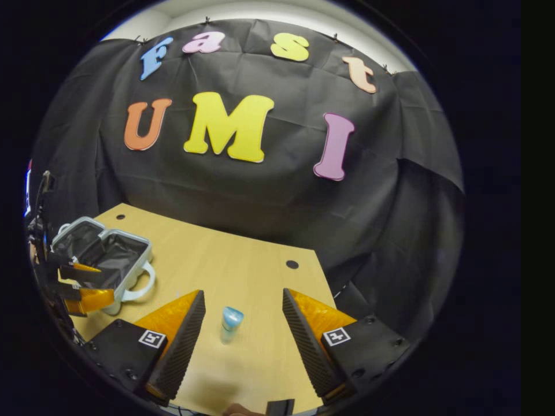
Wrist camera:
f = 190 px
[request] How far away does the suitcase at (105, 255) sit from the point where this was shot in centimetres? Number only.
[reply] 38.1
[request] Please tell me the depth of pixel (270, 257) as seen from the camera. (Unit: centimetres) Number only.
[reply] 71.9
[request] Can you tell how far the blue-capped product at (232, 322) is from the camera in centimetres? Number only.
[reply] 24.6
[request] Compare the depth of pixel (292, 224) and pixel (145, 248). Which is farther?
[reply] pixel (292, 224)
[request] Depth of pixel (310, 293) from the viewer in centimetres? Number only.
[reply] 55.5
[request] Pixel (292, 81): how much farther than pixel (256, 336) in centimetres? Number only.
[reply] 28.9
